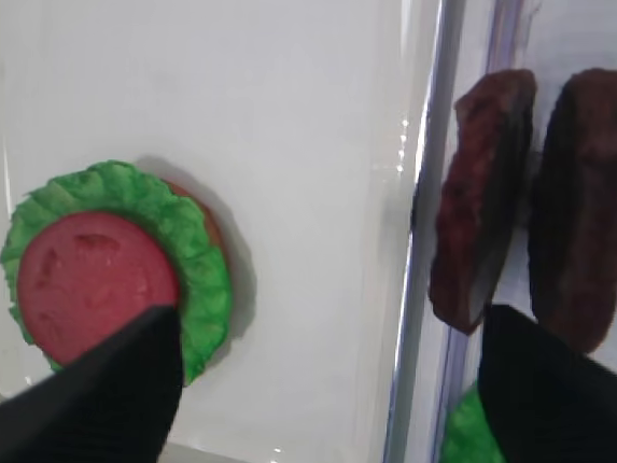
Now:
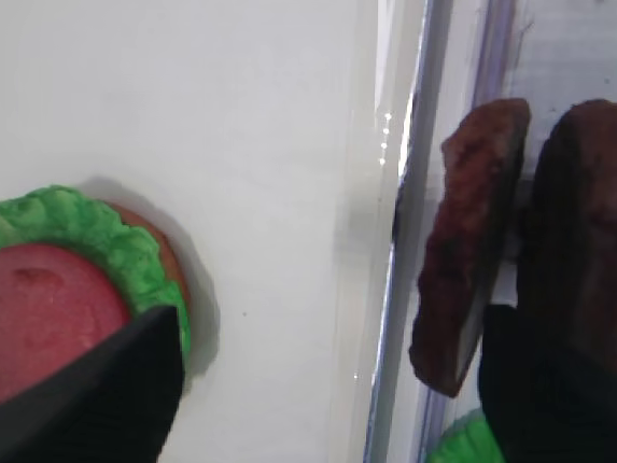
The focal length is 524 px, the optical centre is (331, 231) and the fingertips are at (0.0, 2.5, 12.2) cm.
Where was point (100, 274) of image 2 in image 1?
[152, 240]
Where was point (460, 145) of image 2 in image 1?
[470, 102]
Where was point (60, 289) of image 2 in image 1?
[117, 253]
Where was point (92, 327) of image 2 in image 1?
[144, 287]
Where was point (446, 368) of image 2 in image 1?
[460, 299]
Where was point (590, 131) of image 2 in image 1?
[585, 91]
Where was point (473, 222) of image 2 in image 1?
[481, 167]
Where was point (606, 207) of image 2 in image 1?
[596, 149]
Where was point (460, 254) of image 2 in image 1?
[470, 194]
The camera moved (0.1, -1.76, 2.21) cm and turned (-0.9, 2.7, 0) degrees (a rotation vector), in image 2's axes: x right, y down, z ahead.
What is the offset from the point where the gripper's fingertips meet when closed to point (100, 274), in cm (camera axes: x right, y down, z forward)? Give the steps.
In image 1: (152, 240)
Lens distortion: small
Without the rotation = (152, 240) rotated by (0.9, -2.7, 0) degrees = (124, 232)
Shift in y = 232 - 274 = -42 px
Pixels from centre = 232 - 231 = 1 px
Depth = (focal length * move down - pixels from centre * move ahead) / shift = (524 * (-1.76) - 1 * 2.21) / (-42) = (-922.24 - 2.21) / (-42) = -924.45 / (-42) = 22.0 cm
Right of the camera = (x - centre x) * depth / focal length = (100 - 331) * 22.0 / 524 = -9.7 cm
Down from the camera = (y - centre y) * depth / focal length = (274 - 231) * 22.0 / 524 = 1.8 cm
From the fingertips = (right, down, depth) - fingertips = (-9.7, 1.8, 22.0) - (0.0, 2.5, 12.2) = (-9.7, -0.7, 9.8) cm
Between the fingers? no
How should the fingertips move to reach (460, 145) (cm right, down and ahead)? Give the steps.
In image 1: (470, 102)
Lens distortion: small
Without the rotation = (470, 102) rotated by (0.9, -2.7, 0) degrees = (444, 95)
Shift in y = 95 - 145 = -50 px
Pixels from centre = 95 - 231 = -136 px
Depth = (focal length * move down - pixels from centre * move ahead) / shift = (524 * (-1.76) - (-136) * 2.21) / (-50) = (-922.24 - (-300.56)) / (-50) = -621.68 / (-50) = 12.4 cm
Right of the camera = (x - centre x) * depth / focal length = (460 - 331) * 12.4 / 524 = 3.1 cm
Down from the camera = (y - centre y) * depth / focal length = (145 - 231) * 12.4 / 524 = -2.0 cm
From the fingertips = (right, down, depth) - fingertips = (3.1, -2.0, 12.4) - (0.0, 2.5, 12.2) = (3.1, -4.5, 0.2) cm
Between the fingers? no
